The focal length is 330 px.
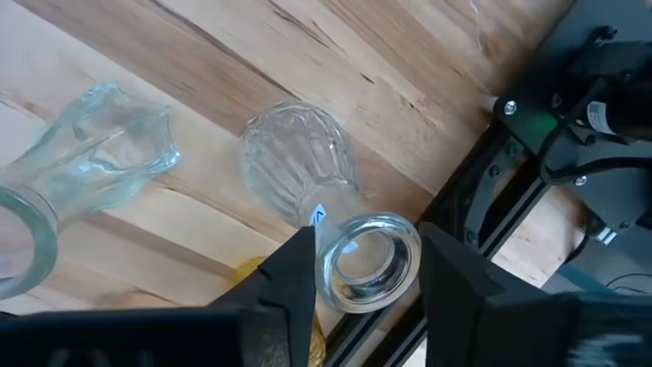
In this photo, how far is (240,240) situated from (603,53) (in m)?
0.276

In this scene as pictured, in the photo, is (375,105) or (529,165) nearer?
(375,105)

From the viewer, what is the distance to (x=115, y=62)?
0.186m

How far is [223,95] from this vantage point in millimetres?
207

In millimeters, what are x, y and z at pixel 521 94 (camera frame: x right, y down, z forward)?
(134, -64, 234)

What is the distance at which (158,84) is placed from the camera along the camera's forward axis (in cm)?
19.6

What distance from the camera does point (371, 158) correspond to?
249mm

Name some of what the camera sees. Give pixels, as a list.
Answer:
- ribbed belly [295, 162]

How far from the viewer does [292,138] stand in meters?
0.226

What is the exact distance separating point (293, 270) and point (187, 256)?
0.194 m

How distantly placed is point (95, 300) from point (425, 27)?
0.300m

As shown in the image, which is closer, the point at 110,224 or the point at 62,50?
the point at 62,50

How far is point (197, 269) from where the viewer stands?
0.244 meters

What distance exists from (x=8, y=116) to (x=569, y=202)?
1.432 ft

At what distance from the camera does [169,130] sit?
20.5 centimetres

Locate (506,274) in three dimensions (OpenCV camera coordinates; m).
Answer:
(0.037, 0.020, 0.071)

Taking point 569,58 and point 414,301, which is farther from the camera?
point 414,301

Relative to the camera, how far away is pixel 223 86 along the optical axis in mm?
205
